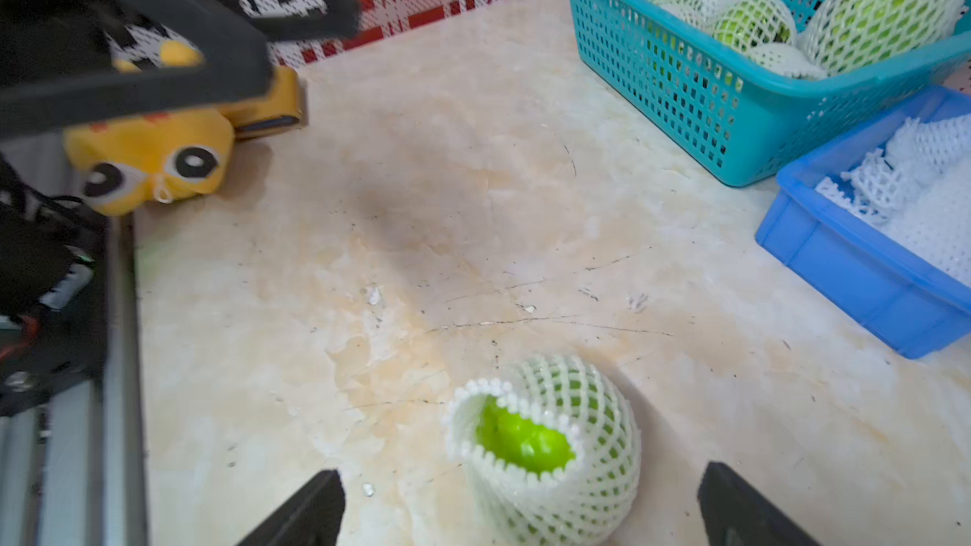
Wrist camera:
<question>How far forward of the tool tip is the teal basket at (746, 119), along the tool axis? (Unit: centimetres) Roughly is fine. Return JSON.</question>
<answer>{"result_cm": 23}</answer>
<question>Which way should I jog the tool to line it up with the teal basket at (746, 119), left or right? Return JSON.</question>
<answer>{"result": "right"}</answer>
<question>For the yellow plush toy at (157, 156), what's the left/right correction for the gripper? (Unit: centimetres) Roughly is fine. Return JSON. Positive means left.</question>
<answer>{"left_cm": 30}</answer>
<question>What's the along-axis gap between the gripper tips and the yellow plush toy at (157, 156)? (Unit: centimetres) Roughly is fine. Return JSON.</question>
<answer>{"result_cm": 25}</answer>
